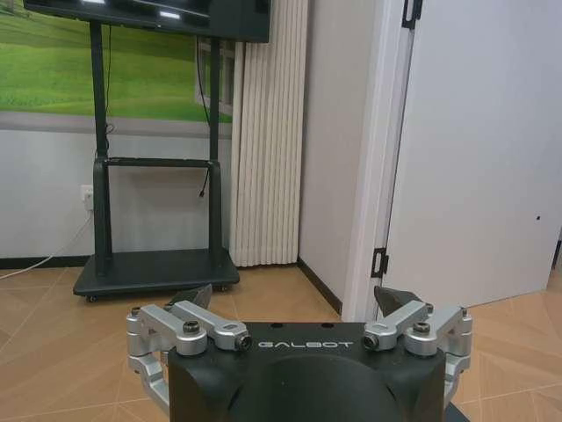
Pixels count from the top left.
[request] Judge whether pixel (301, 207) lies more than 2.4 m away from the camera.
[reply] No.
